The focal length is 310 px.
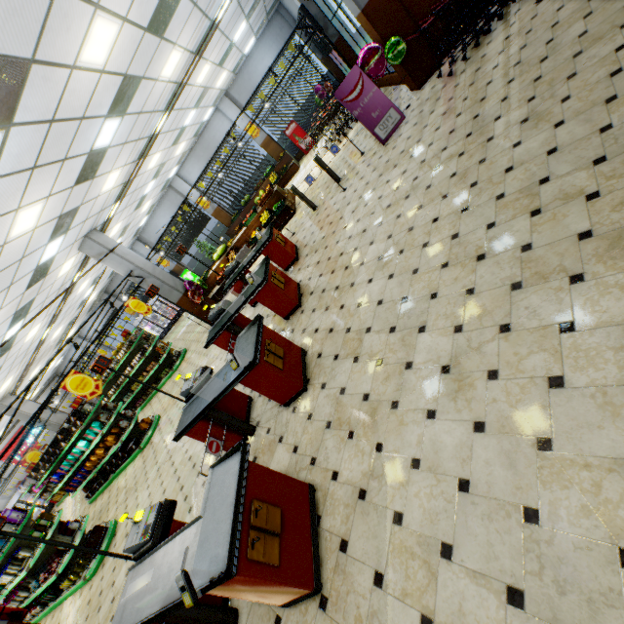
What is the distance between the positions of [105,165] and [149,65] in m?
2.66

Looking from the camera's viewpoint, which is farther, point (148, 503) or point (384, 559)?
point (148, 503)

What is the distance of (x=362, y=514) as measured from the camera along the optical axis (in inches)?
110

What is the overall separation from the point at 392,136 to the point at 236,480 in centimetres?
817

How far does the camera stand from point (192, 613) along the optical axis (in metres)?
3.03

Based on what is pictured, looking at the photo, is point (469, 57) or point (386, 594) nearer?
point (386, 594)

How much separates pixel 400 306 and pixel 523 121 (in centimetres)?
291

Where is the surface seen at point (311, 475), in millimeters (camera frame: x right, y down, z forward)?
(-6, 1863, 3559)

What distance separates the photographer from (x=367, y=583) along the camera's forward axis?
244 cm

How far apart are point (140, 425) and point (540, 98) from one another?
12377 mm

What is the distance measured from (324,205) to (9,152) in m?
6.72

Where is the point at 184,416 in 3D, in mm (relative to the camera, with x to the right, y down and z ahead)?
(-2095, 1726, 5137)

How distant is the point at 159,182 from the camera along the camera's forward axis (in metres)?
15.4

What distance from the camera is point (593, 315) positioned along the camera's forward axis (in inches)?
87.9

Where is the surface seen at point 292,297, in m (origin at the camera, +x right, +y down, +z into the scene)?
(-0.38, -0.29, 6.31)

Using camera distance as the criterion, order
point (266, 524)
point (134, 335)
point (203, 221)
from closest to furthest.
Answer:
point (266, 524)
point (134, 335)
point (203, 221)

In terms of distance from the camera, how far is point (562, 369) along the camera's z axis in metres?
2.20

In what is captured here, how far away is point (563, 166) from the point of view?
3162 mm

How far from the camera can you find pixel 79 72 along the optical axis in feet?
15.5

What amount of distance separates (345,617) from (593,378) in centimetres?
253

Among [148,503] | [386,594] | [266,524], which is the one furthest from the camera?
[148,503]

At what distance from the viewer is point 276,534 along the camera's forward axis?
2719 mm

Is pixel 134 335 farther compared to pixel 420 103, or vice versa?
pixel 134 335
